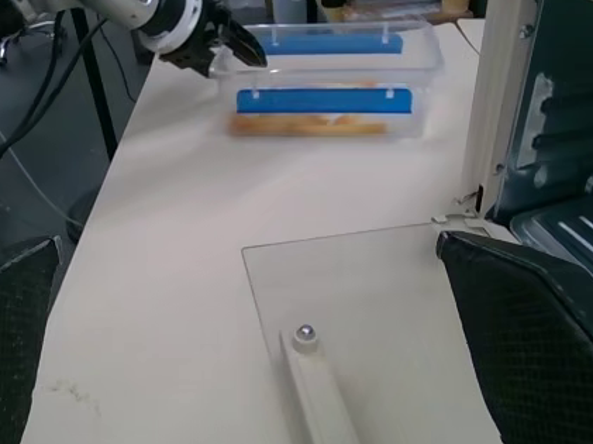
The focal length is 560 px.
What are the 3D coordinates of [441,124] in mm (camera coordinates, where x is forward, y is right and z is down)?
(528, 131, -90)

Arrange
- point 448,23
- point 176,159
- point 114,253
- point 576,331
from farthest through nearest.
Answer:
point 448,23 > point 176,159 > point 114,253 > point 576,331

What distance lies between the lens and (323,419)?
253 mm

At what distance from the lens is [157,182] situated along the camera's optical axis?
17.81 inches

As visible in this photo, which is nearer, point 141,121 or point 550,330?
point 550,330

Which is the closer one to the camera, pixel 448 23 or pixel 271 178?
pixel 271 178

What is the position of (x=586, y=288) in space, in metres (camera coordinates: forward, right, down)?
(0.075, 0.037, 0.008)

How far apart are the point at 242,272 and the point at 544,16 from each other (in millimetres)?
218

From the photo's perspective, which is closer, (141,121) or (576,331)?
(576,331)

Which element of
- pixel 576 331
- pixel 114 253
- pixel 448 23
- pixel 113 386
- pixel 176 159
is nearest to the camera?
pixel 576 331

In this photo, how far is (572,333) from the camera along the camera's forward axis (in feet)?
0.231

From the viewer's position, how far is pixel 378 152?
1.585ft

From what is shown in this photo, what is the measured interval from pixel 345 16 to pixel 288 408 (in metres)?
0.836

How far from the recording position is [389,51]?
1.937 feet

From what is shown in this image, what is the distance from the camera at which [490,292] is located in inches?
3.50

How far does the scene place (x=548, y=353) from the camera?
0.075 m

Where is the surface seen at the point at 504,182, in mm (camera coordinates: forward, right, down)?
(339, 120, -23)

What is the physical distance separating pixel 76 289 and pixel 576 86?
0.315 metres

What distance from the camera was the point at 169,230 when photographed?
402 mm

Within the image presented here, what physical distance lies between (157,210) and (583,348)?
0.380m

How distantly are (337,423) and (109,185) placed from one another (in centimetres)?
29.0

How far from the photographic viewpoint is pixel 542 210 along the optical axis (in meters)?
0.346

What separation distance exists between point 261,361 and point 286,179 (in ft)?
0.608
